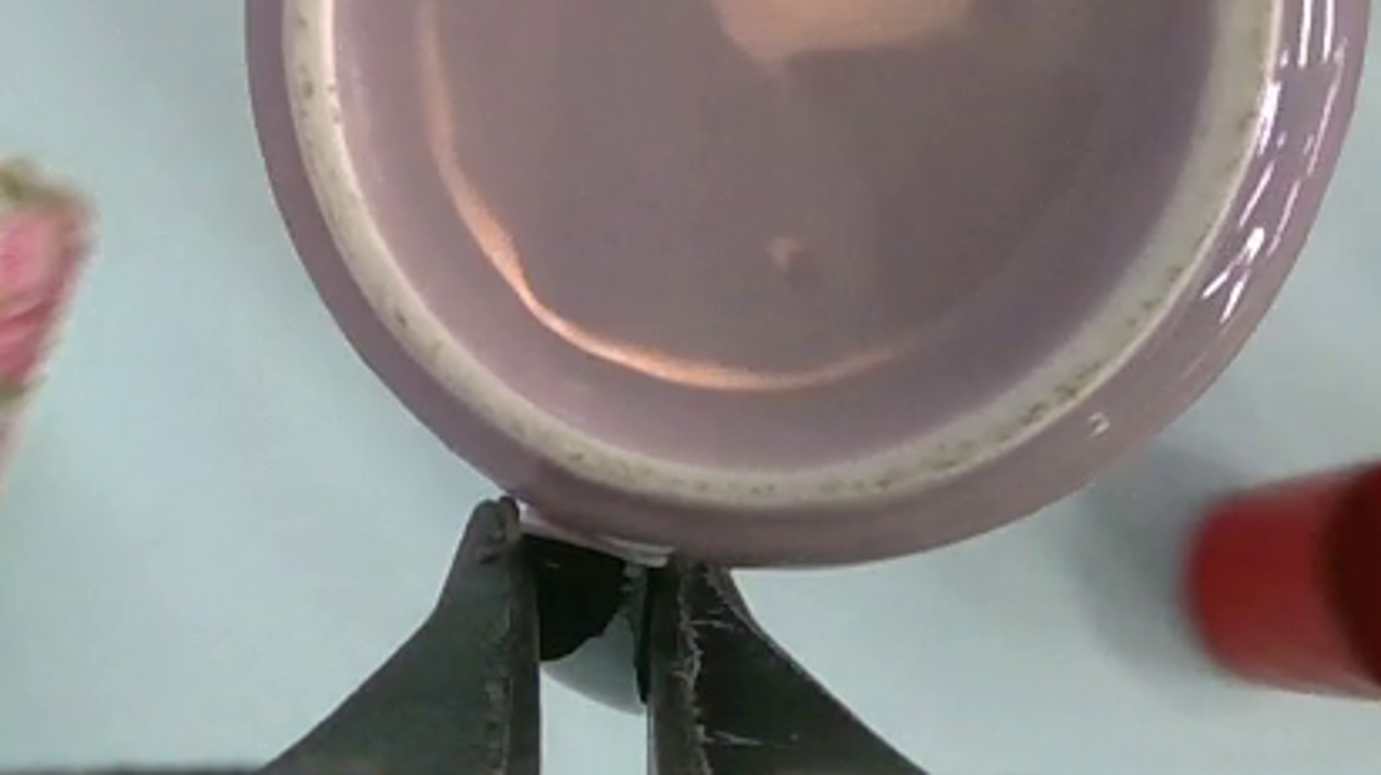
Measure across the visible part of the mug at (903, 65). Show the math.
Physical size: about 9.6 cm
Edge pixels: (253, 65), (1359, 65)
Size in the image = 1359 - 253 = 1106 px
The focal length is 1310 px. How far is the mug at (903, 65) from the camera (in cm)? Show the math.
Depth = focal length * physical size / size in the image = 1310 * 9.6 / 1106 = 11.4 cm
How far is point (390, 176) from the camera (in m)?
0.120
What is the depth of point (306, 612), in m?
0.455
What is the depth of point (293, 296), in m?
0.475
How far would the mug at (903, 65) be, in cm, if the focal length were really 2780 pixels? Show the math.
Depth = focal length * physical size / size in the image = 2780 * 9.6 / 1106 = 24.1 cm
